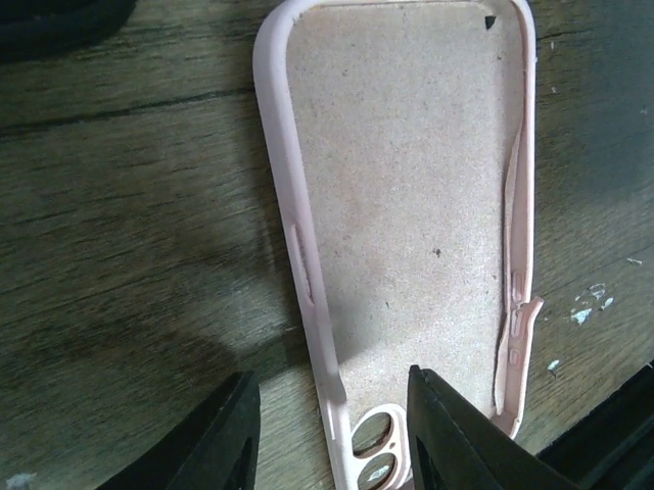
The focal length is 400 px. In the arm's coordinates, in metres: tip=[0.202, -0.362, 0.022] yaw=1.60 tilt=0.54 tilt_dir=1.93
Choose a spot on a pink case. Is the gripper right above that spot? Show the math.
Pink case: pixel (395, 106)
Where the gripper would land: (322, 381)
Error right in the picture ~ 0.024 m
Error up in the picture ~ 0.066 m
Picture right, in the arm's axes = (cos(yaw), sin(yaw)) = (cos(1.60), sin(1.60)) = (-0.029, 1.000)
Picture up, in the arm's axes = (-sin(yaw), cos(yaw)) = (-1.000, -0.029)
Move = error right * picture right + error up * picture up = 0.024 * (-0.029, 1.000) + 0.066 * (-1.000, -0.029) = (-0.067, 0.022) m
Target = tip + move = (0.202, -0.362) + (-0.067, 0.022) = (0.135, -0.340) m
Distance to move = sqrt((-0.067)**2 + 0.022**2) = 0.071 m
Lined up (within 0.02 m)? 0.071 >= 0.02, so no
